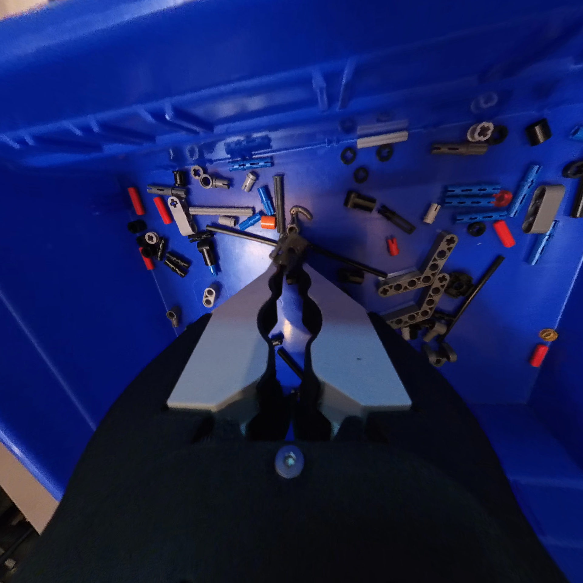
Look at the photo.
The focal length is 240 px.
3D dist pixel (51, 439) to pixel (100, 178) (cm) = 14
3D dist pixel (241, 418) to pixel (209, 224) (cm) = 12
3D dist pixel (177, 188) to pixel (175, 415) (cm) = 13
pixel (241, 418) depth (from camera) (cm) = 7
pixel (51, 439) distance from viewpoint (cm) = 12
